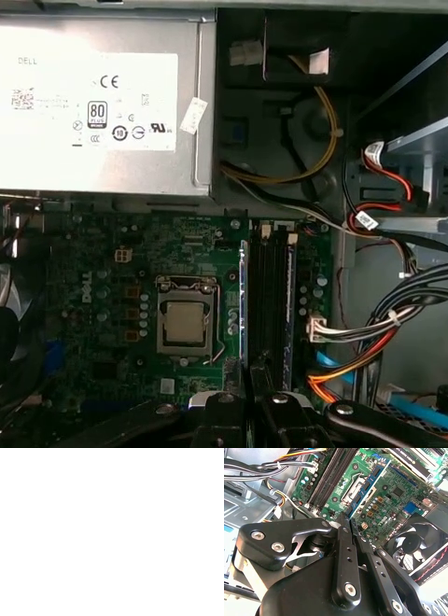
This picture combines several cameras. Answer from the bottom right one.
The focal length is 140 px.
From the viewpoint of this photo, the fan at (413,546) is 9.0 inches away.
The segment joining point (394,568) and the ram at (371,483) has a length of 3.7 inches.
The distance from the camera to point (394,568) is 4.1 inches.
